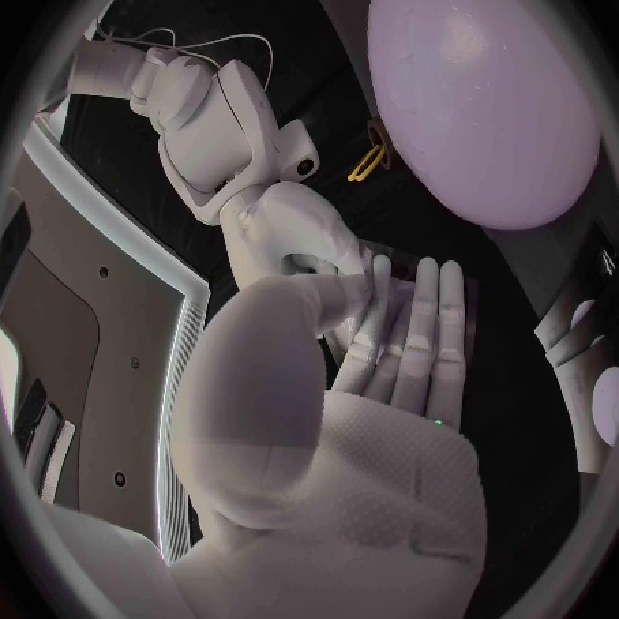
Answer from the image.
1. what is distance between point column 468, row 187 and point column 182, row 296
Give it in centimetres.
167 centimetres.
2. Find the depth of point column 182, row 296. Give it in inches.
51 inches.
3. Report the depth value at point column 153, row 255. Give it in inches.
44 inches.
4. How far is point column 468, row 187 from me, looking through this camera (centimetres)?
6 centimetres.
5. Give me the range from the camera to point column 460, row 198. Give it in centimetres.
7 centimetres.
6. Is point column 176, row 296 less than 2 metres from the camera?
Yes.
